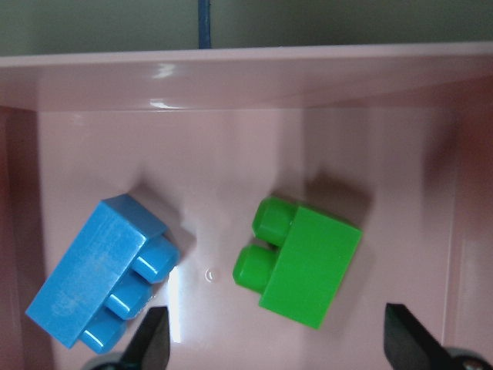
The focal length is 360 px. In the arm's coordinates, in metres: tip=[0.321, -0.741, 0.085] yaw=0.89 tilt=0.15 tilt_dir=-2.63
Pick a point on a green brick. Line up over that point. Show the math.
Green brick: pixel (304, 262)
Where the gripper would land: (280, 285)
Offset right in the image ~ 0.014 m
Offset up in the image ~ 0.014 m
Image right, in the arm's axes = (cos(yaw), sin(yaw)) = (cos(0.89), sin(0.89)) = (0.629, 0.777)
Image up, in the arm's axes = (-sin(yaw), cos(yaw)) = (-0.777, 0.629)
Move = offset right * image right + offset up * image up = 0.014 * (0.629, 0.777) + 0.014 * (-0.777, 0.629) = (-0.002, 0.020) m
Goal = tip + move = (0.321, -0.741) + (-0.002, 0.020) = (0.319, -0.721) m
Distance to move = sqrt((-0.002)**2 + 0.020**2) = 0.02010 m
Lined up to begin with (within 0.02 m)? 0.02010 >= 0.02, so no
